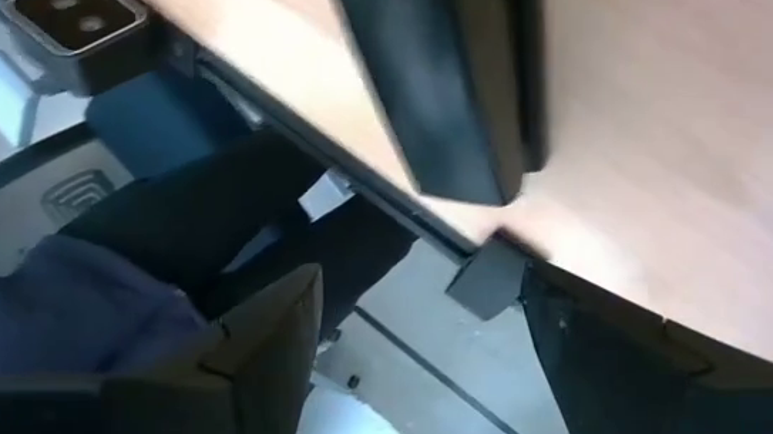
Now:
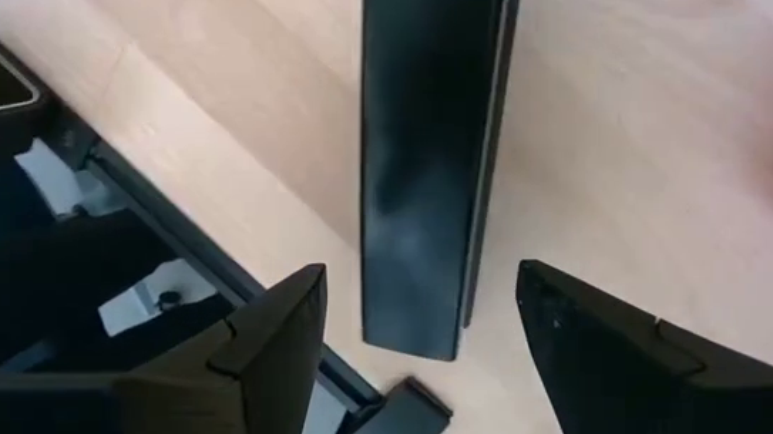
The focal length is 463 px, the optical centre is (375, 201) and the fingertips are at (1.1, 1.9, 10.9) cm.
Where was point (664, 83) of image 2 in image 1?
out of view
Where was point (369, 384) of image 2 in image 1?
[465, 237]
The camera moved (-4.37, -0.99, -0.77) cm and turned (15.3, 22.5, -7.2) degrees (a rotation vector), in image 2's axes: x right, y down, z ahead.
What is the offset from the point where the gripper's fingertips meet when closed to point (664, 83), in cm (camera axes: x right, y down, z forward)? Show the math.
Same point in image 1: out of view, so can't triangulate
Depth by eye ≈ 13.6 cm
Right of the camera = (x − centre x) × depth / focal length = (664 − 375) × 13.6 / 463 = 8.5 cm
Down from the camera = (y − centre y) × depth / focal length = (83 − 201) × 13.6 / 463 = -3.5 cm
Offset = (right, down, depth) − fingertips = (8.5, -3.5, 13.6) − (1.1, 1.9, 10.9) = (7.4, -5.4, 2.7) cm
Would closing now pinch that exact spot? no
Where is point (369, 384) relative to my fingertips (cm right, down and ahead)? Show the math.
Same point in image 1: (465, 237)
Lens distortion: small
Corrected for the turn = (465, 237) rotated by (-15.3, -22.5, 7.2) degrees = (266, 369)
Disparity in x = 266 − 369 = -103 px
Pixels from centre = 266 − 375 = -109 px
Depth = (focal length × move right − pixels from centre × move ahead) / disparity = (463 × (-4.37) − (-109) × (-0.77)) / (-103) = (-2023.31 − 83.93) / (-103) = -2107.24 / (-103) = 20.5 cm
Right of the camera = (x − centre x) × depth / focal length = (369 − 375) × 20.5 / 463 = -0.3 cm
Down from the camera = (y − centre y) × depth / focal length = (384 − 201) × 20.5 / 463 = 8.1 cm
Offset = (right, down, depth) − fingertips = (-0.3, 8.1, 20.5) − (1.1, 1.9, 10.9) = (-1.4, 6.2, 9.6) cm
Would closing now pinch that exact spot? no
